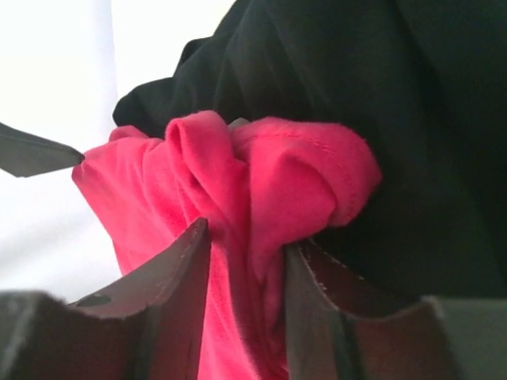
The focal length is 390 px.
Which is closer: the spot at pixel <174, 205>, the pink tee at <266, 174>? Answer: the pink tee at <266, 174>
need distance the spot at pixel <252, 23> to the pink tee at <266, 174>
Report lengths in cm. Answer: ~6.5 cm
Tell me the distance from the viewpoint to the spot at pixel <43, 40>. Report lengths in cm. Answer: ~63.9 cm
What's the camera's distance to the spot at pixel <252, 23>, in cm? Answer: ~14.4 cm
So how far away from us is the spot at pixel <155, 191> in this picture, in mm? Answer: ~192 mm
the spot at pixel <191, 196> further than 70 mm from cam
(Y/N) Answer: Y
